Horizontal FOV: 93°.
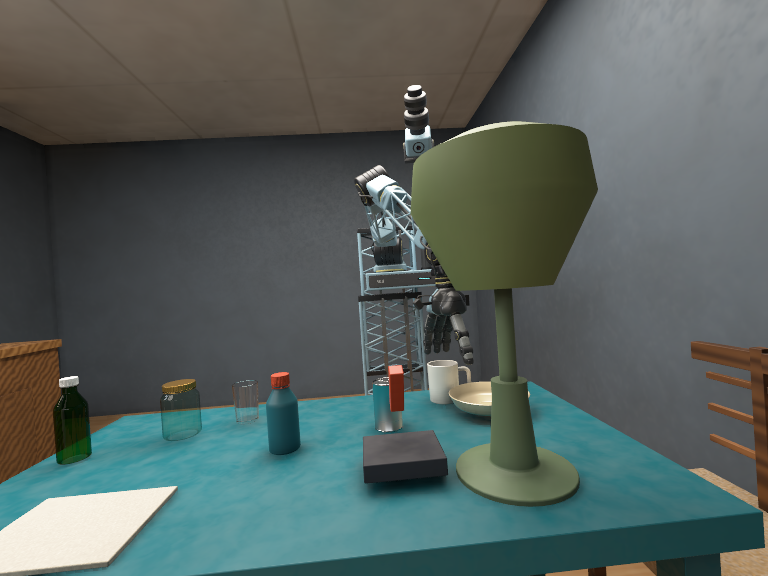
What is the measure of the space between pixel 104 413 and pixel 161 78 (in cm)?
315.6

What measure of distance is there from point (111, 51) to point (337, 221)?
2079 millimetres

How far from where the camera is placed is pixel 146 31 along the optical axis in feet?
7.134

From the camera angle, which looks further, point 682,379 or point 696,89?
point 682,379

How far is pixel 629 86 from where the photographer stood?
61.53 inches

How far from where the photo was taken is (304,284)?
3758mm

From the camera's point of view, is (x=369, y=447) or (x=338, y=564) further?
(x=369, y=447)

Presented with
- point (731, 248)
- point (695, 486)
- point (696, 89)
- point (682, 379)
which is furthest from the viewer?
point (682, 379)

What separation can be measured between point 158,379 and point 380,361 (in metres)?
2.229

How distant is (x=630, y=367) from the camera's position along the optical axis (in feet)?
5.481

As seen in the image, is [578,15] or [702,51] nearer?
[702,51]

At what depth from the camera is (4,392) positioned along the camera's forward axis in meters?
2.092

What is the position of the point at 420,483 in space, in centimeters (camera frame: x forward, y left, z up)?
(61.9, -6.2, -32.9)

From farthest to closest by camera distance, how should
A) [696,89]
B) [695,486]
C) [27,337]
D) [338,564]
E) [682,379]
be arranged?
[27,337] > [682,379] > [696,89] > [695,486] > [338,564]

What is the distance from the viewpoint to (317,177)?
3761 mm

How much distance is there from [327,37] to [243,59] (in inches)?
24.34

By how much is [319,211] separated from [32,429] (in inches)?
105.77

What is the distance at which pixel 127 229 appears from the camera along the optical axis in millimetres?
3651

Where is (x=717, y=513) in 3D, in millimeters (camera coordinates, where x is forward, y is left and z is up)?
(496, -450, -304)

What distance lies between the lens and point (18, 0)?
74.63 inches

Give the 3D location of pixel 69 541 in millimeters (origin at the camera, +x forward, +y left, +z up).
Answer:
(516, 442, -356)

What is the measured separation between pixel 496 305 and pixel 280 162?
3.595 metres

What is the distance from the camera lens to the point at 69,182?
3.616 meters
